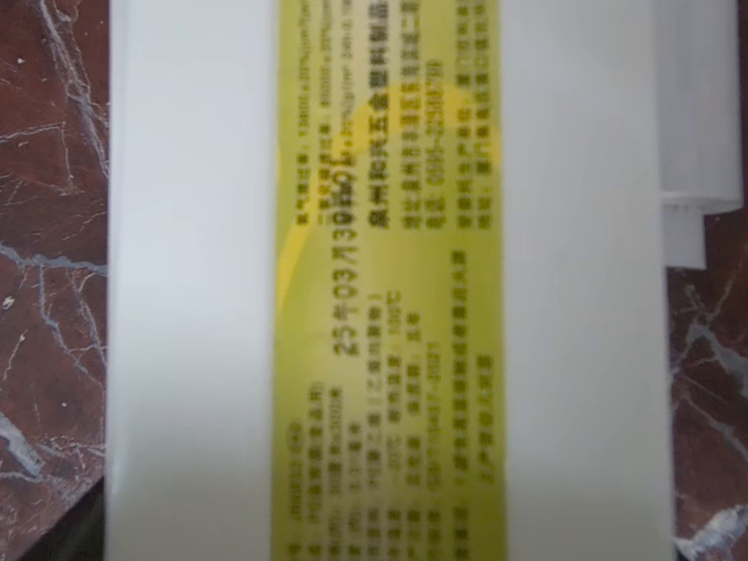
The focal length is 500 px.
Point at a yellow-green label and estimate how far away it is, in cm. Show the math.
Position in the image: (390, 492)
Edges: (277, 231), (500, 231)
Size in the image = 500 - 277 = 223 px
True size ~ 3.0 cm
Depth = focal length * true size / size in the image = 500 * 3.0 / 223 = 6.7 cm
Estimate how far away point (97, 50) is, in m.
0.186
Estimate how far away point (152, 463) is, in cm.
6.7
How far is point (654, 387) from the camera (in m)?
0.064
